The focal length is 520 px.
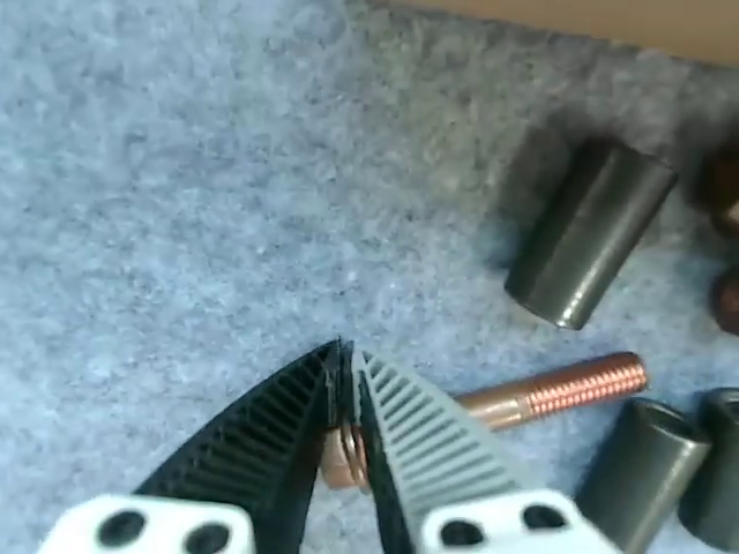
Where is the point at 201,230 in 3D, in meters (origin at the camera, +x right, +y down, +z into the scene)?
(-0.032, -0.008, 0.104)

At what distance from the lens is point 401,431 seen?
93 millimetres

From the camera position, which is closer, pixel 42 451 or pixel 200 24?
pixel 200 24

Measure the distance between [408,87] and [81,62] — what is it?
0.06m

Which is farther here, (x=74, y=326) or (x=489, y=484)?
(x=74, y=326)

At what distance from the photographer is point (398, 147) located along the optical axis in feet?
0.32

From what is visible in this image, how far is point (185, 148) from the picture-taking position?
9.8cm

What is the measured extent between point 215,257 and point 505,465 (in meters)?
0.07

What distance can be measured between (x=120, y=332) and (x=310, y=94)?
0.208ft

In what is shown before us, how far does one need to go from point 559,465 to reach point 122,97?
0.12 metres

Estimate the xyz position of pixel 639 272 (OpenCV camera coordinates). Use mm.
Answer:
(57, 0, 109)

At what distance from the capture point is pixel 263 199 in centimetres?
10.1

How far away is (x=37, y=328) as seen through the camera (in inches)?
4.36

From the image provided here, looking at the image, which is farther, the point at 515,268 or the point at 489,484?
the point at 515,268

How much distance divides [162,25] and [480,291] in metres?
0.08

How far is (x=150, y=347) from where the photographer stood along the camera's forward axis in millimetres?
112

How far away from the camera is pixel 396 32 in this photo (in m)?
0.09

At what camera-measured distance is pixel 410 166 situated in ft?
0.33

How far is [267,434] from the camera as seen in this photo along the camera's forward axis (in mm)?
94

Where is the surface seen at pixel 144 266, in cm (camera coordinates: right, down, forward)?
(-4.4, -0.1, 10.6)

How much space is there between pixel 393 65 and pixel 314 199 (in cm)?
2.8
